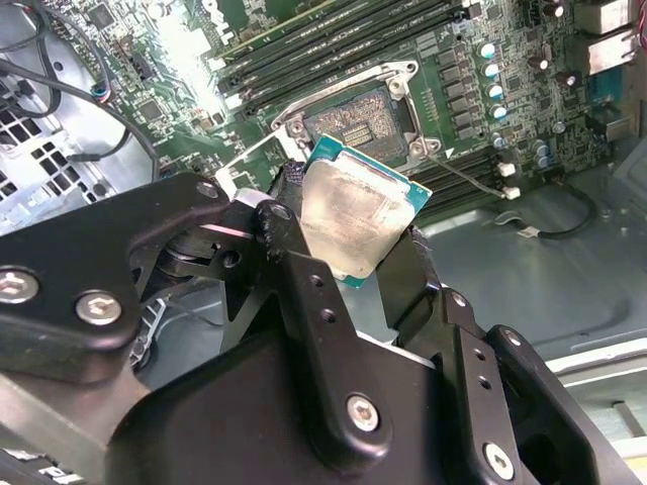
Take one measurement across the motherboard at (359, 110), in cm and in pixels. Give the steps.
Physical size ≈ 32.8 cm
Endpoints: (118, 110), (630, 110)
Size in the image = 630 - 118 = 512 px
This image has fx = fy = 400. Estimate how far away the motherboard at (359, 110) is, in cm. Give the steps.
Depth = focal length * physical size / size in the image = 400 * 32.8 / 512 = 25.6 cm
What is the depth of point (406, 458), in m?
0.066
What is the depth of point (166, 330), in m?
0.361
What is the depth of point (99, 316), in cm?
6.1
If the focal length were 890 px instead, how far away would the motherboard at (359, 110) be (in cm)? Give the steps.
Depth = focal length * physical size / size in the image = 890 * 32.8 / 512 = 57.0 cm
